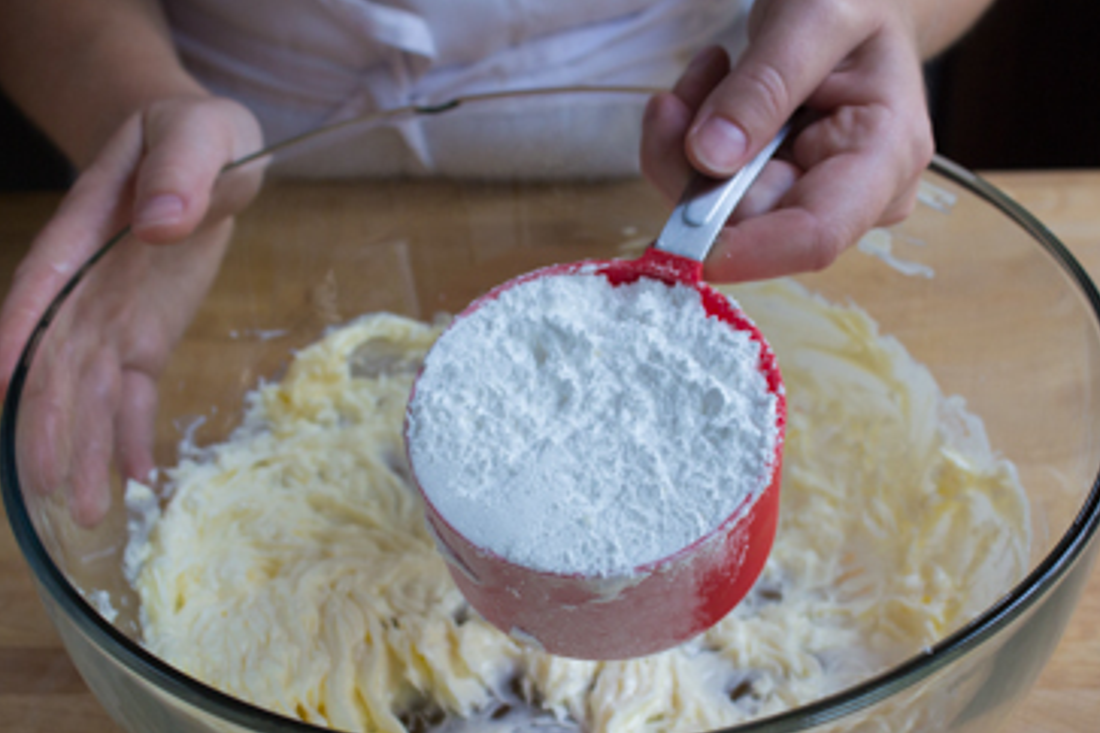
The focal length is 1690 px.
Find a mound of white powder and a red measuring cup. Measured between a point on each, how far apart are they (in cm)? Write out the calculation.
Mound of white powder: at (592, 422), depth ≈ 37.7 cm
Red measuring cup: at (659, 583), depth ≈ 36.6 cm
Gap in the image plane ≈ 3.8 cm
Depth gap = 37.7 - 36.6 = 1.1 cm
Distance = sqrt(gap in the image plane^2 + depth gap^2) = sqrt(3.8^2 + 1.1^2) = 4.0 cm
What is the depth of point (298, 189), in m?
0.500
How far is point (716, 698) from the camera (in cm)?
42.4
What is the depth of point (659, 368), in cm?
38.3
